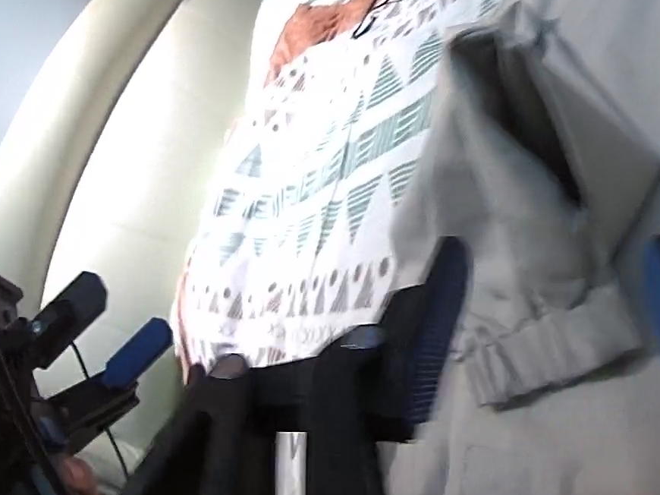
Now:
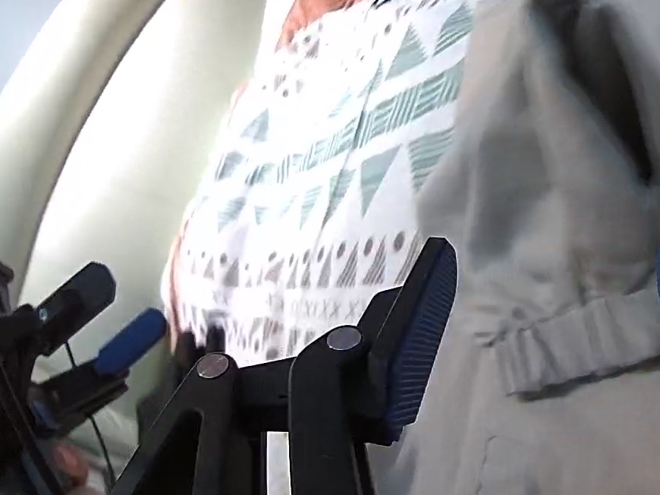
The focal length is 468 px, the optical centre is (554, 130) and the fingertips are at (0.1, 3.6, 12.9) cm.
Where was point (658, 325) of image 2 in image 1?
[602, 336]
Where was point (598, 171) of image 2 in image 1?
[528, 200]
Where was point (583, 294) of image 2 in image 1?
[536, 311]
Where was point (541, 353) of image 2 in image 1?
[504, 367]
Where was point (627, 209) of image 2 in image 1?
[557, 233]
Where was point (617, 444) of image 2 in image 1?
[576, 450]
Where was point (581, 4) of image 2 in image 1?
[498, 45]
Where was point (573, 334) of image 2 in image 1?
[530, 348]
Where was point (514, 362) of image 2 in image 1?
[482, 376]
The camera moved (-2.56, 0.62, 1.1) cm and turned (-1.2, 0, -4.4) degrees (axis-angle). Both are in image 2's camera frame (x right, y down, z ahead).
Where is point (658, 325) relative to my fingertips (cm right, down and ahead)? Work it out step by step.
Same point in image 1: (602, 336)
Lens distortion: too large to triangulate
Depth by eye ≈ 16.9 cm
Right of the camera ≈ 4.1 cm
Down from the camera ≈ 7.6 cm
From the fingertips = (right, down, depth) − fingertips = (4.1, 7.6, 16.9) − (0.1, 3.6, 12.9) = (4.0, 4.0, 4.0) cm
Would the fingertips close on that exact spot? no
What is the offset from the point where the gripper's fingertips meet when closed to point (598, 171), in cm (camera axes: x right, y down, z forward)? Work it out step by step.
Same point in image 1: (528, 200)
Lens distortion: small
Without the rotation = (528, 200) rotated by (1.2, 0, 4.4) degrees = (523, 188)
Disparity in x = 523 − 598 = -75 px
Pixels from centre = 523 − 554 = -31 px
Depth = (focal length × move right − pixels from centre × move ahead) / disparity = (468 × (-2.56) − (-31) × 1.1) / (-75) = (-1198.08 − (-34.1)) / (-75) = -1163.98 / (-75) = 15.5 cm
Right of the camera = (x − centre x) × depth / focal length = (598 − 554) × 15.5 / 468 = 1.5 cm
Down from the camera = (y − centre y) × depth / focal length = (171 − 130) × 15.5 / 468 = 1.4 cm
From the fingertips = (right, down, depth) − fingertips = (1.5, 1.4, 15.5) − (0.1, 3.6, 12.9) = (1.4, -2.2, 2.6) cm
Would the fingertips close on that exact spot? no
